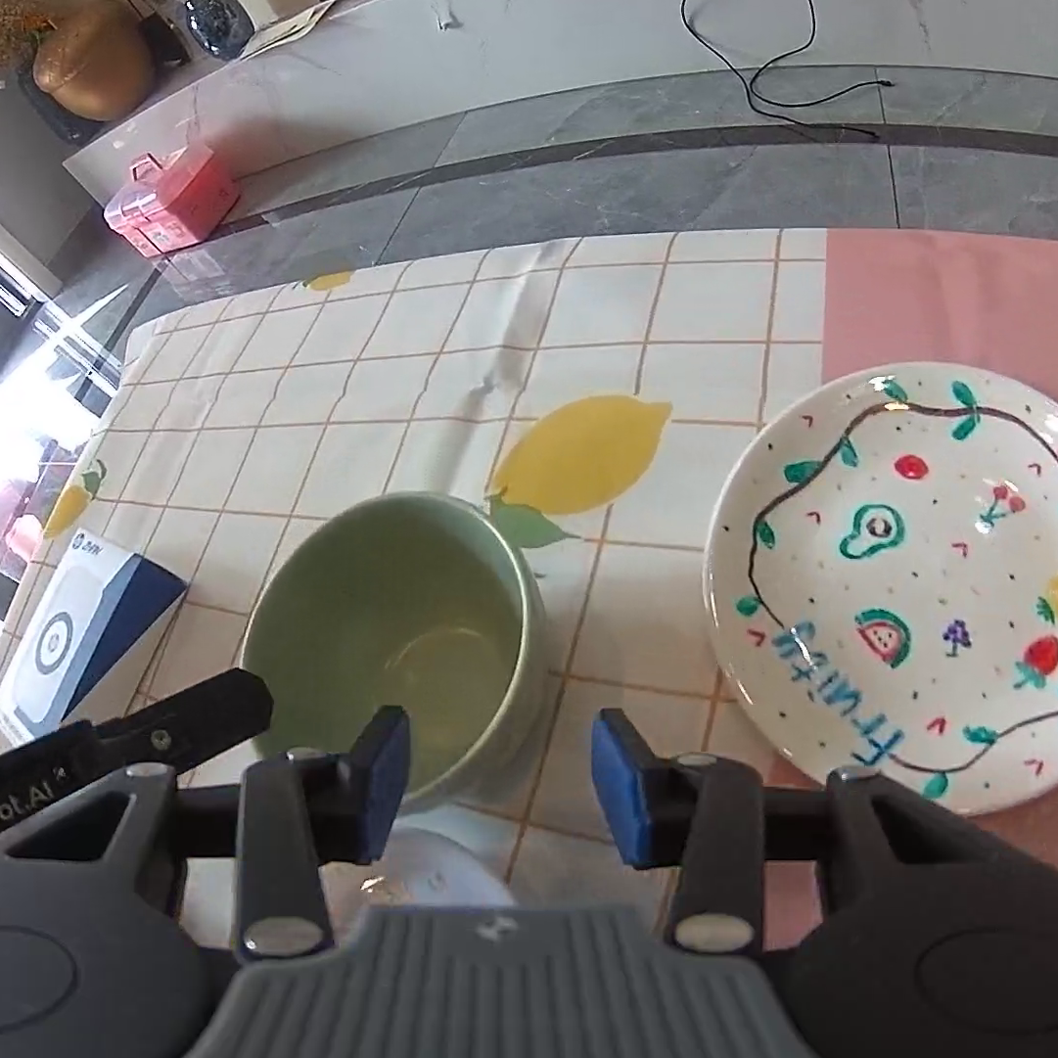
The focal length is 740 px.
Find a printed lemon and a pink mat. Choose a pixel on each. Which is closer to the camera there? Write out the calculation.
Printed lemon: pixel (580, 453), depth ≈ 26.0 cm
Pink mat: pixel (1002, 300), depth ≈ 21.4 cm
Comparison: 21.4 < 26.0
Closer to the camera: pink mat
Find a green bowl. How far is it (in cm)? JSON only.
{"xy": [405, 643], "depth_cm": 23.6}
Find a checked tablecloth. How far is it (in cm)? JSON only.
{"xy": [356, 399], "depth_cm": 32.4}
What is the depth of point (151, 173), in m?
1.36
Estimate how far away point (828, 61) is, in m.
0.89
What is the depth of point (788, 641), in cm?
19.4
